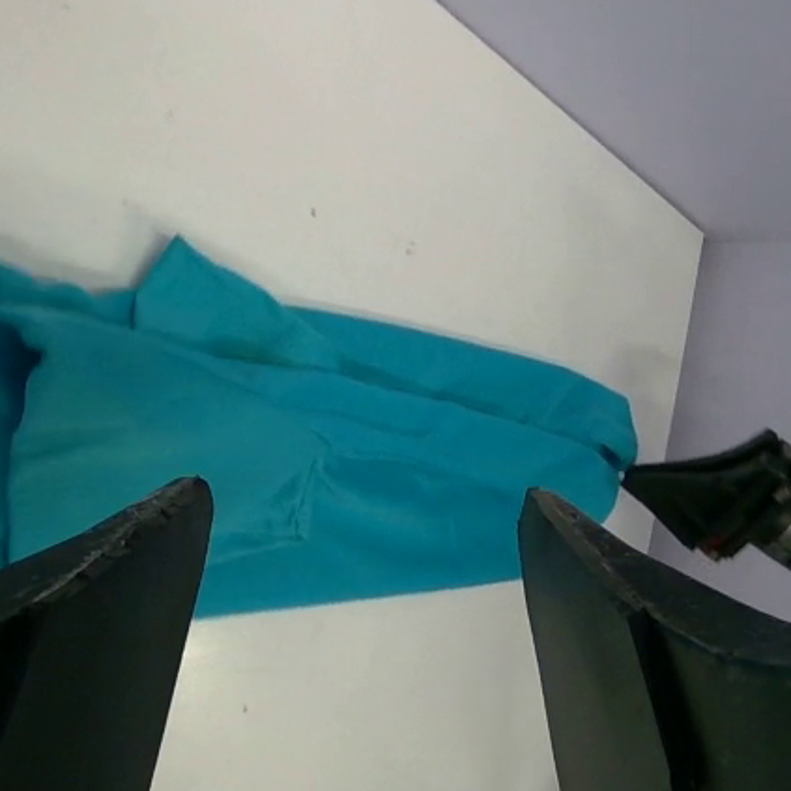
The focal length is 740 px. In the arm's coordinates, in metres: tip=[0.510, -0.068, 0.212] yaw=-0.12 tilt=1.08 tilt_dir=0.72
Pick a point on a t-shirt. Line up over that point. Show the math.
T-shirt: pixel (281, 470)
Going straight down, the gripper lands at: (18, 419)
Offset right in the picture: about 0.115 m
Offset up in the picture: about -0.038 m
Picture right, in the arm's axes = (cos(yaw), sin(yaw)) = (cos(-0.12), sin(-0.12)) = (0.993, -0.120)
Picture up, in the arm's axes = (-sin(yaw), cos(yaw)) = (0.120, 0.993)
Move = offset right * picture right + offset up * picture up = 0.115 * (0.993, -0.120) + (-0.038) * (0.120, 0.993) = (0.110, -0.052) m
New position = tip + move = (0.510, -0.068) + (0.110, -0.052) = (0.620, -0.120) m
Length of the move = sqrt(0.110^2 + (-0.052)^2) = 0.122 m
Lined up to begin with (within 0.02 m)? 0.122 >= 0.02, so no
